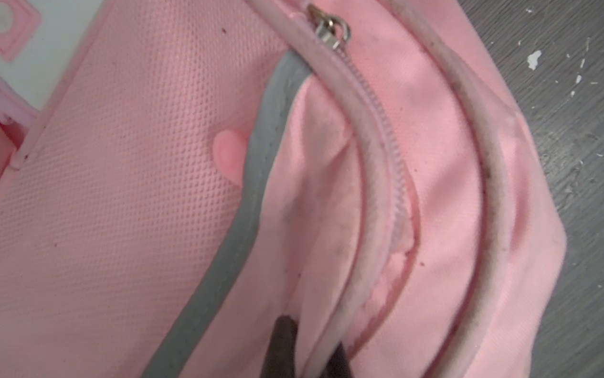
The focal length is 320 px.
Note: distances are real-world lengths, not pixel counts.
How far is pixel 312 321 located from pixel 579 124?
211mm

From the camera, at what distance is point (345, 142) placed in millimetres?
83

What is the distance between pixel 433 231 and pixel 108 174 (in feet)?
0.356

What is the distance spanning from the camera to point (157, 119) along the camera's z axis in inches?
4.09

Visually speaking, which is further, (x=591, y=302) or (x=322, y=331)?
(x=591, y=302)

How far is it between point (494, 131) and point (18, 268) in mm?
173

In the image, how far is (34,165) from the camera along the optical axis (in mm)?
125

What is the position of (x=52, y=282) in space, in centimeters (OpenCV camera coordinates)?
(-9.2, 3.2, 12.3)

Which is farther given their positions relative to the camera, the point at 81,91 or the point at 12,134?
the point at 12,134

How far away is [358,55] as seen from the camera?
8.9 cm

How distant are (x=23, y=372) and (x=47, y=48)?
0.408 ft

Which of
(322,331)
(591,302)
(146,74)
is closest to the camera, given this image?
(322,331)

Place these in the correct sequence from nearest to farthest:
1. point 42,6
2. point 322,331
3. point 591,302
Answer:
point 322,331 < point 42,6 < point 591,302

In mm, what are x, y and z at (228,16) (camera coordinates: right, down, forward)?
(-22, -50, 94)

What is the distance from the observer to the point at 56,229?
121 mm

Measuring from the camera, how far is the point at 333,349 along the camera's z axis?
0.081 metres

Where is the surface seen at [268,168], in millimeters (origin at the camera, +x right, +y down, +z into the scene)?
(-9, -6, 90)

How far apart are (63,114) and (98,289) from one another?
0.207 ft

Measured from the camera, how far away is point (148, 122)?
0.346ft

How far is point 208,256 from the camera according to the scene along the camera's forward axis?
0.104 m

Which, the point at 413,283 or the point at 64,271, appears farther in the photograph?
the point at 64,271

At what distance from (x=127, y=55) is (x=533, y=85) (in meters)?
0.218

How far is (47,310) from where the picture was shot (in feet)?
0.412
